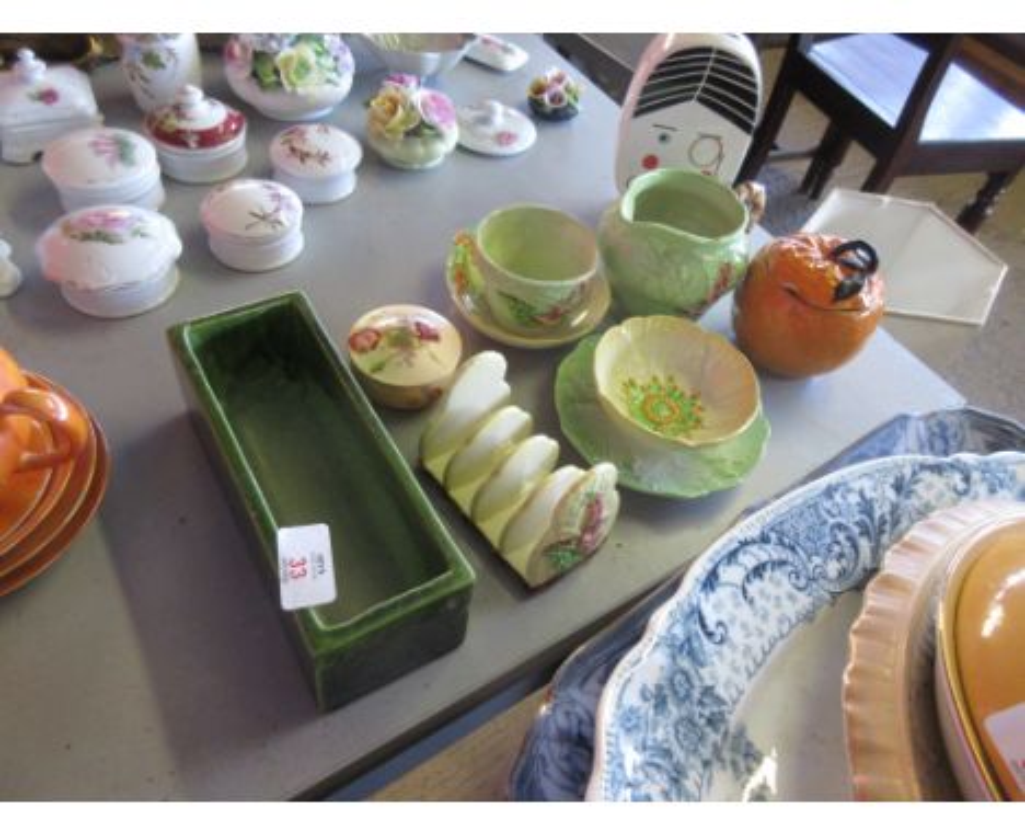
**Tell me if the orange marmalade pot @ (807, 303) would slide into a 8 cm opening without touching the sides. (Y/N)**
N.

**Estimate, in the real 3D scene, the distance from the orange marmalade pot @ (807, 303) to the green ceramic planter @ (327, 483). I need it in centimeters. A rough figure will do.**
32 cm.

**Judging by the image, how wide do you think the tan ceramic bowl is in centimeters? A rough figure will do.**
11 cm.

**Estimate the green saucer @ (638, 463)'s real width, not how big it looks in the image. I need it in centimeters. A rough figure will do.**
12 cm.

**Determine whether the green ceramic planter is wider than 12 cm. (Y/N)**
N.

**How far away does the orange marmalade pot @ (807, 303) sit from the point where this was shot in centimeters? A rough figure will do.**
69 cm.

